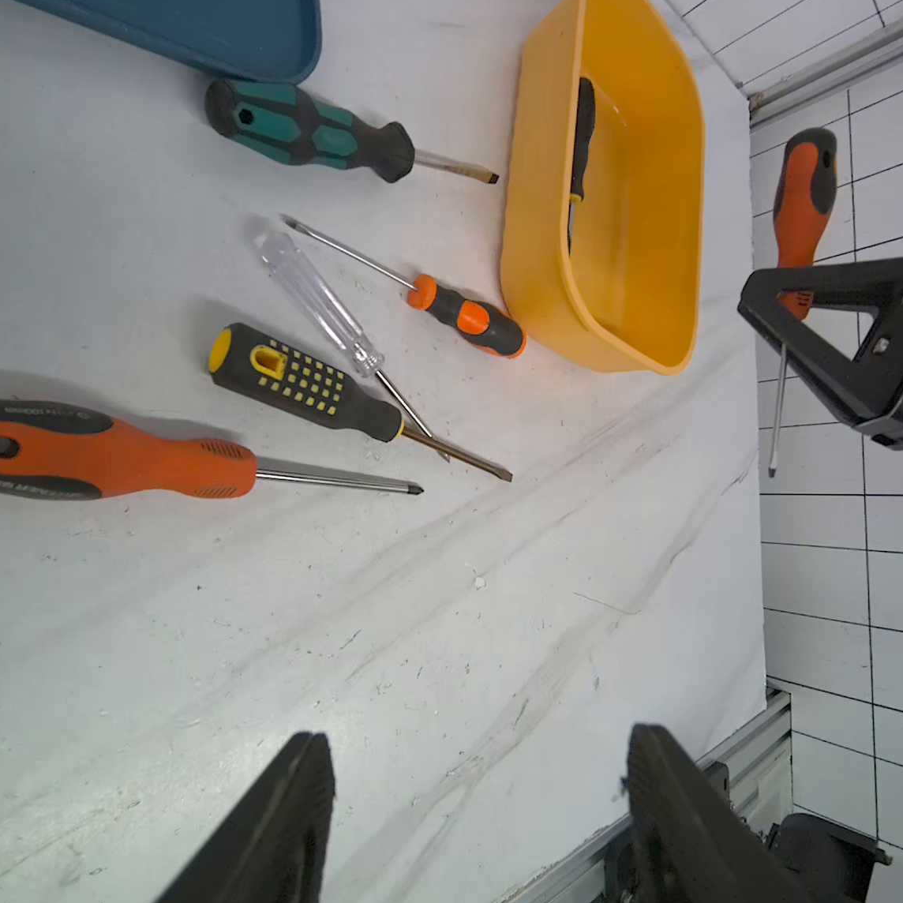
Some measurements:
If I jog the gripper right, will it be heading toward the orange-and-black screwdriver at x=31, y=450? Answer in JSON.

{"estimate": false}

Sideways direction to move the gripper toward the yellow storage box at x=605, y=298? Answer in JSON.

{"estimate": "right"}

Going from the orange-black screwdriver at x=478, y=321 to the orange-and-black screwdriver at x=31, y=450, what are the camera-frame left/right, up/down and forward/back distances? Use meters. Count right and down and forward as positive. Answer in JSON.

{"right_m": -0.143, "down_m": 0.069, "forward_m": -0.145}

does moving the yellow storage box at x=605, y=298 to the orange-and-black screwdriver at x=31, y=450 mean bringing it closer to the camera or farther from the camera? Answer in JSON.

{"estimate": "closer"}

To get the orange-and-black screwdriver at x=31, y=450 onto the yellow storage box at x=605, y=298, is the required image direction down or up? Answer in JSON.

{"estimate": "up"}

